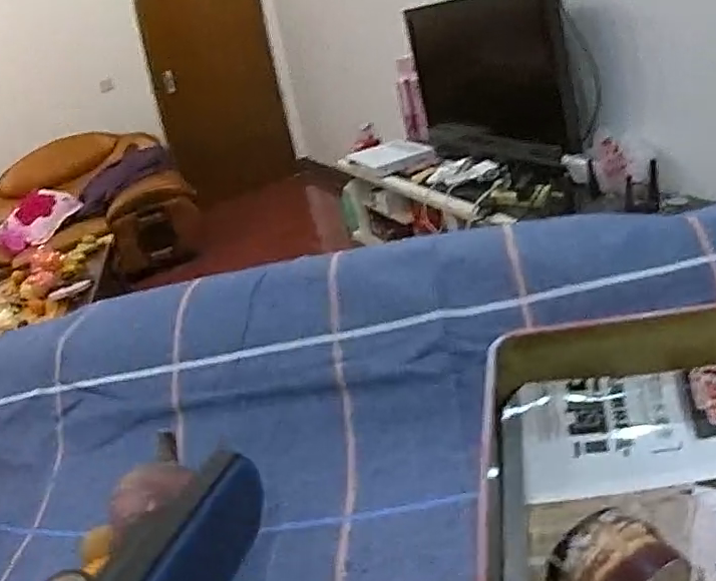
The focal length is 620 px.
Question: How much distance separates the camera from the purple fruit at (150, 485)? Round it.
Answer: 0.22 m.

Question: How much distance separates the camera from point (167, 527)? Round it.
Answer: 0.09 m.

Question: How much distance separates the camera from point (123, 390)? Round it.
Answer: 0.32 m.

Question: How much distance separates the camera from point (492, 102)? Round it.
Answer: 1.70 m.

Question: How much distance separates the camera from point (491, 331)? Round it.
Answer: 0.27 m.

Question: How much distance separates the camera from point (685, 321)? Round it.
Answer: 0.22 m.

